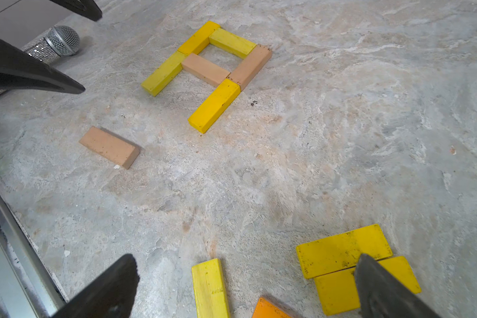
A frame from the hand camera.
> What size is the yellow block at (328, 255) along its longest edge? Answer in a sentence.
I'd guess 0.091 m.
